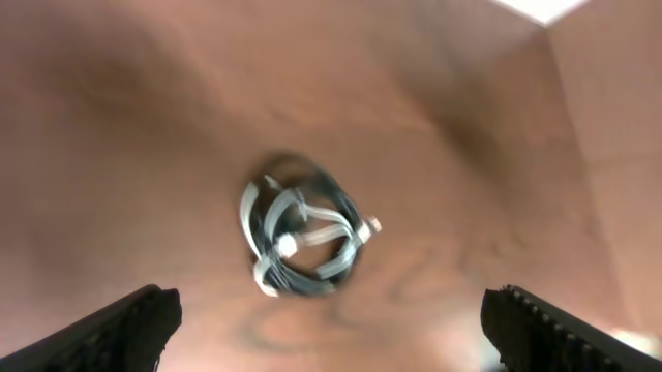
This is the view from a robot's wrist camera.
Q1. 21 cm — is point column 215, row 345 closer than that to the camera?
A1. No.

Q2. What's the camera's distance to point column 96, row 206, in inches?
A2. Approx. 10.8 in.

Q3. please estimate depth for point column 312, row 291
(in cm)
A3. Approx. 36.3 cm.

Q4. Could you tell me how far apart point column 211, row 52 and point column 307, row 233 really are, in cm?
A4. Approx. 22.3 cm.

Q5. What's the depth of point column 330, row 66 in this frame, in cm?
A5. Approx. 45.2 cm.

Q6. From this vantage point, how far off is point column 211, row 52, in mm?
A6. Approx. 361 mm.

